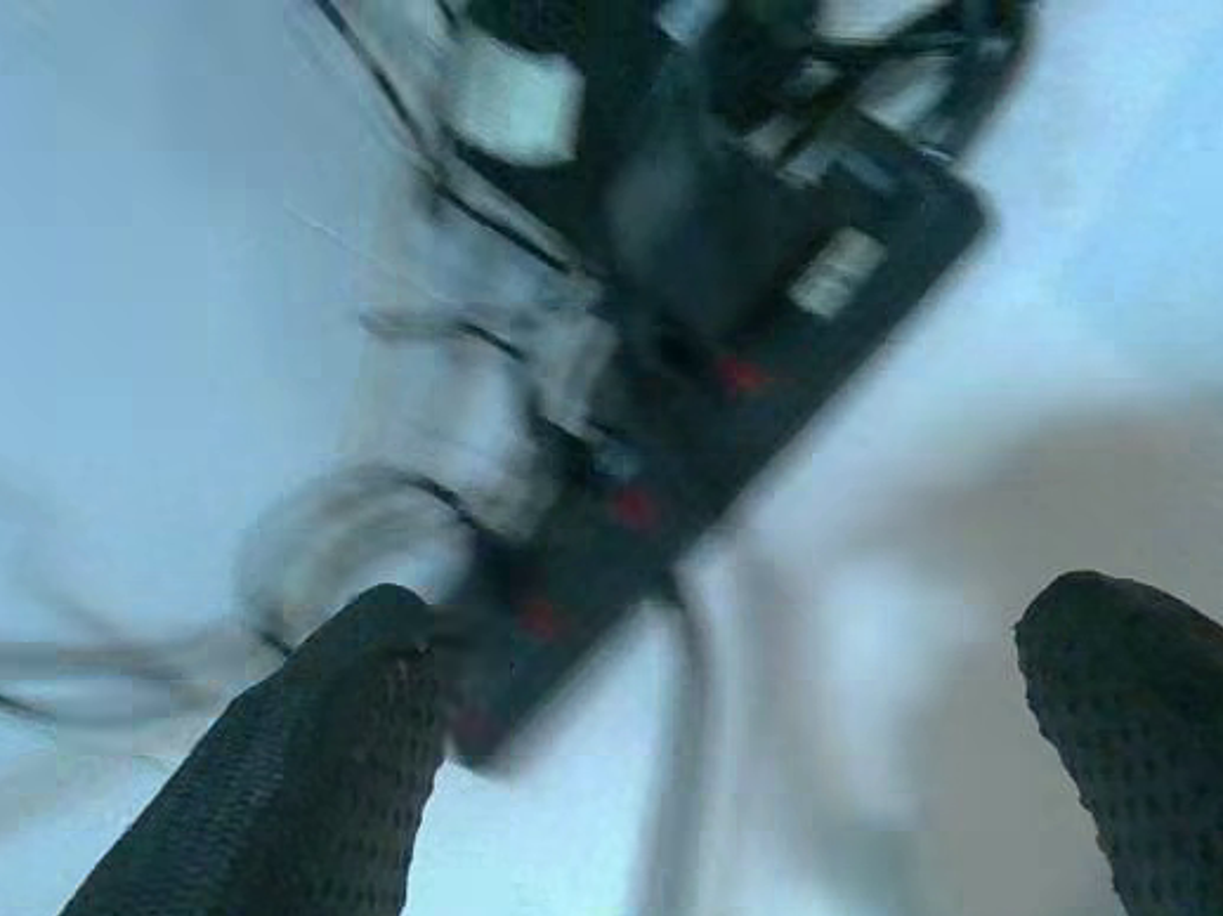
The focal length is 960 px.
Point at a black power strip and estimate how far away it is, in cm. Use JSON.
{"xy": [711, 411], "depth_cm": 27.9}
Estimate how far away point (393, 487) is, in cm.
47.1
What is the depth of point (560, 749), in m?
0.311
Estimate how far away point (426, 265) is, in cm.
49.3
